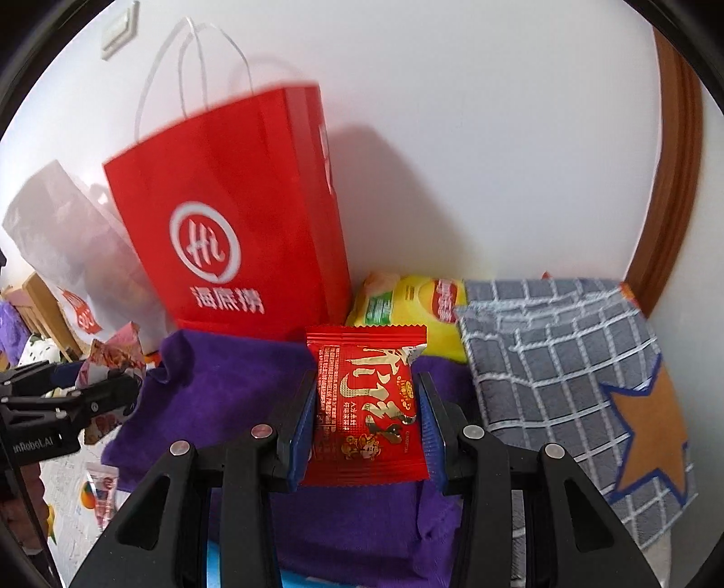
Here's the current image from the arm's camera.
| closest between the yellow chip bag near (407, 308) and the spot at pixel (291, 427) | the spot at pixel (291, 427) |
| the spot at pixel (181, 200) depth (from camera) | 188 mm |
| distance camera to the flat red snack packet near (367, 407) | 98 mm |
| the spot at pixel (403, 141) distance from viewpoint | 259 mm |
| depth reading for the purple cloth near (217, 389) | 275 mm |
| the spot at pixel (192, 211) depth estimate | 195 mm |
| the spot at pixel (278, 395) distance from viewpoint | 270 mm |
